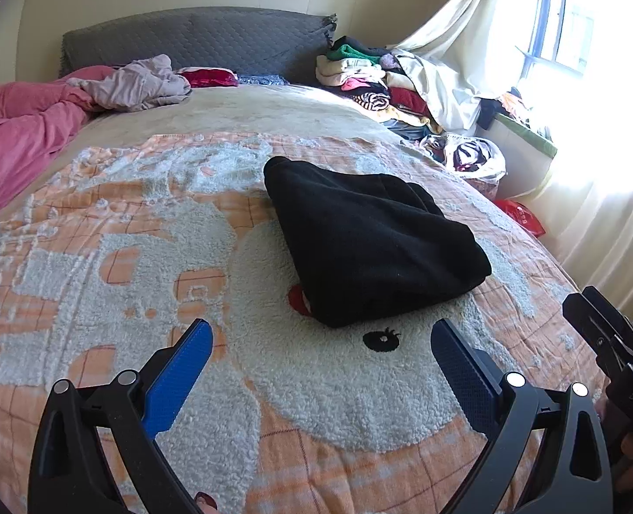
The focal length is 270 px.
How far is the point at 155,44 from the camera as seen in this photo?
46.54 inches

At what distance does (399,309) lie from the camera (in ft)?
0.768

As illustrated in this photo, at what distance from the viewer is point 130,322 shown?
0.601 feet

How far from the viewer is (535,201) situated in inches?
46.44

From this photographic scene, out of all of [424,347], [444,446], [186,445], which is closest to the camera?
[186,445]

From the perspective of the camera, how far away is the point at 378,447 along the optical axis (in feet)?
0.480

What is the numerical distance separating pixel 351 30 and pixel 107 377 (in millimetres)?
2505

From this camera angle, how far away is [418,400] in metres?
0.177

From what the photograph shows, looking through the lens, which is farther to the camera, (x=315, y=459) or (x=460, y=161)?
(x=460, y=161)

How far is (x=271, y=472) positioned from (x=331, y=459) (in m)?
0.039

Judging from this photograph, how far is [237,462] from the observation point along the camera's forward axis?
0.122 meters

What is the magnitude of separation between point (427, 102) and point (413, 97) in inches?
3.94

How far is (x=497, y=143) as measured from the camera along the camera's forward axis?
146.6cm

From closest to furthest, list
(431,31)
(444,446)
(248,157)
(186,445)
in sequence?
1. (186,445)
2. (444,446)
3. (248,157)
4. (431,31)

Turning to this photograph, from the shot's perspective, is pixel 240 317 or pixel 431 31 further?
pixel 431 31

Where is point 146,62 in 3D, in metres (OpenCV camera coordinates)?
(-0.722, -0.810, 0.743)

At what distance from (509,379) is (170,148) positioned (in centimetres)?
58.2

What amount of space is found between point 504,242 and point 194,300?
0.470 metres

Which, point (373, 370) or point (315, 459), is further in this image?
point (373, 370)

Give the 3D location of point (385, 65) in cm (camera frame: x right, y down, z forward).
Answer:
(46.1, -127.2, 142.7)

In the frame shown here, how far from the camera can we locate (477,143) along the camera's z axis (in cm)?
133.6

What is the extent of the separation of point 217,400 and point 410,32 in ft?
7.575

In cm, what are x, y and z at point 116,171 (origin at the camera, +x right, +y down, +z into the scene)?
(-34.8, -14.4, 35.6)
